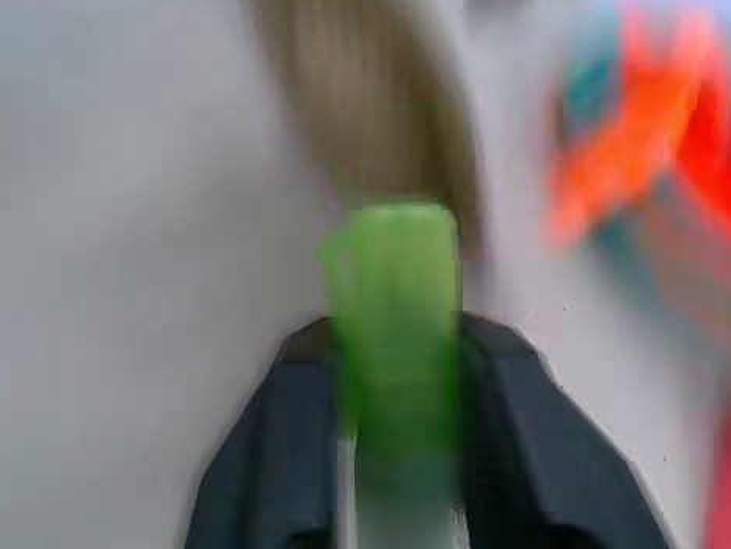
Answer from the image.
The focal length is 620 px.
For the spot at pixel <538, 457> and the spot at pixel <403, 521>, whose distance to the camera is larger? The spot at pixel <403, 521> sits farther back.
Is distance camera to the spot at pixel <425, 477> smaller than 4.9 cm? Nope
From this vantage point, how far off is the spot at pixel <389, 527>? About 8.8 cm.
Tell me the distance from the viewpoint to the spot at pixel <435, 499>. The camera is 8.8 cm from the spot at pixel <435, 499>.
